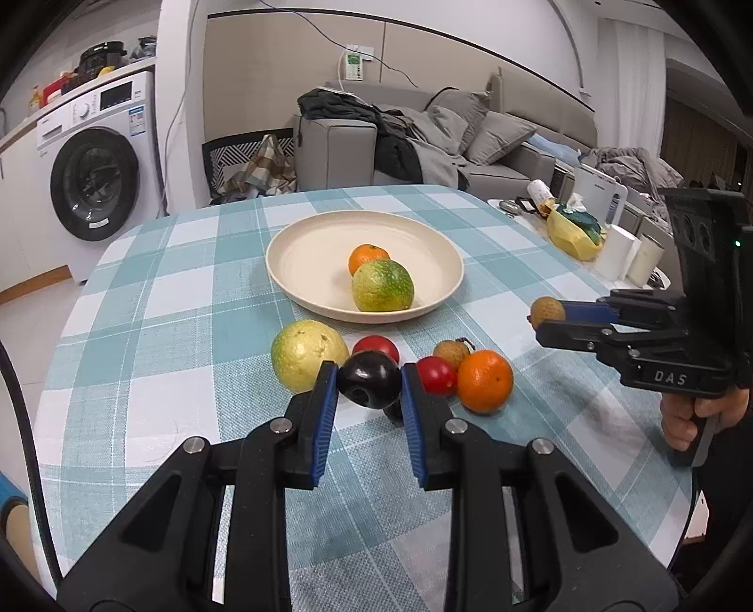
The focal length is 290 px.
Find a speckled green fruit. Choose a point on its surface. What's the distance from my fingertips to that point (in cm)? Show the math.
Where the fingertips would meet: at (368, 369), depth ≈ 13.1 cm
Speckled green fruit: at (382, 285), depth ≈ 21.0 cm
Forward = object depth - fingertip depth = 21.0 - 13.1 = 7.9 cm
Right of the fingertips ≈ 1.0 cm
Down from the fingertips ≈ -4.1 cm
Straight-line distance = √(forward² + right² + down²) = √(7.9² + 1.0² + (-4.1)²) = 9.0 cm
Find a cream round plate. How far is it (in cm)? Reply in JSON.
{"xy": [307, 258], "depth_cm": 30.3}
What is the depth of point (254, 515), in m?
0.045
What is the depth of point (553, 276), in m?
0.334
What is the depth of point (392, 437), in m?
0.163
